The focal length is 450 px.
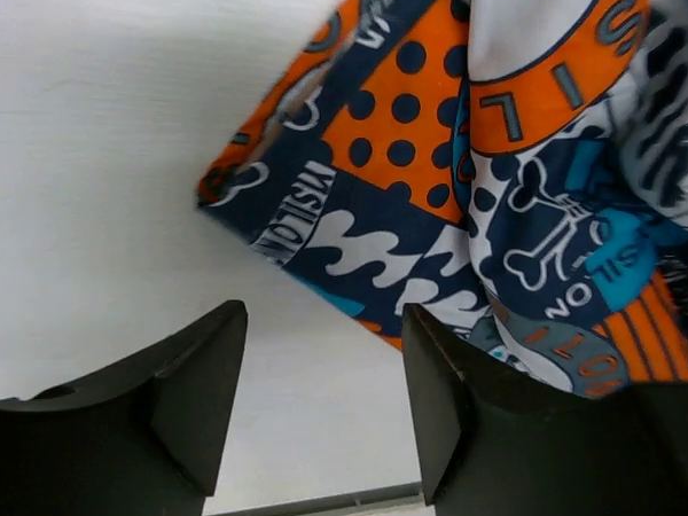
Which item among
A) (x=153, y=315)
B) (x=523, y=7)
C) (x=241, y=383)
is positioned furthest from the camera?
(x=241, y=383)

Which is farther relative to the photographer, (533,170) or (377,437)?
(377,437)

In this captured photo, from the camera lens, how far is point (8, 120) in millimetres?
162

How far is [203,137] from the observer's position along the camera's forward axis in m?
0.181

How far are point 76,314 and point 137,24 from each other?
5.35 inches

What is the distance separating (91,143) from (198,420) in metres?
0.126

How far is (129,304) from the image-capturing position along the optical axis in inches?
8.54

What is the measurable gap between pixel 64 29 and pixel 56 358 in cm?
15.8

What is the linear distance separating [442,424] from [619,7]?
0.154m

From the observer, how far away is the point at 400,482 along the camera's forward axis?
14.63 inches

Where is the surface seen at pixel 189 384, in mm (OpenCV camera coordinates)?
(-33, 27, 96)

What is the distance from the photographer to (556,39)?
0.520 feet

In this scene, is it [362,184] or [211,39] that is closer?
[211,39]

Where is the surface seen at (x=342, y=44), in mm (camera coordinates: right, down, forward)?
(-1, -80, 168)

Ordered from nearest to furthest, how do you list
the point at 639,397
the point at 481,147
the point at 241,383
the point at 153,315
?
the point at 639,397, the point at 481,147, the point at 153,315, the point at 241,383

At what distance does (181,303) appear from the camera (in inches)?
8.79

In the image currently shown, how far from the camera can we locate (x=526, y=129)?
0.177 m

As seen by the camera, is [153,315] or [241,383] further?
[241,383]

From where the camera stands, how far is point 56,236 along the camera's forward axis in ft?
0.622

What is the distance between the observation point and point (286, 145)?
18.1 centimetres

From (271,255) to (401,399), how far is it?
0.162 meters

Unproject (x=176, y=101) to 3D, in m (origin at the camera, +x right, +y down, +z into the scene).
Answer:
(-0.064, -0.060, 0.171)

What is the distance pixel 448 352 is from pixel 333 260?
0.120m
